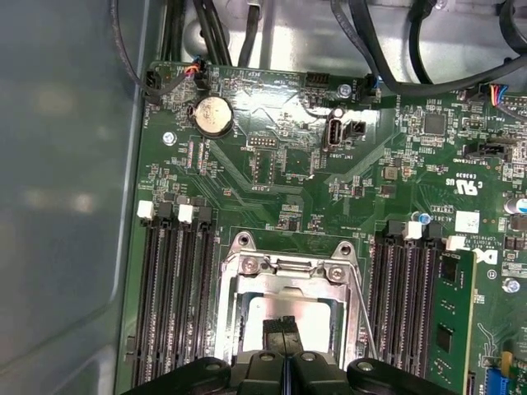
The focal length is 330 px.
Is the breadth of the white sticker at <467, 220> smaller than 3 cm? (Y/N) Y.
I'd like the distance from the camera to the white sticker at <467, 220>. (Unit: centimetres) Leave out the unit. 17.9
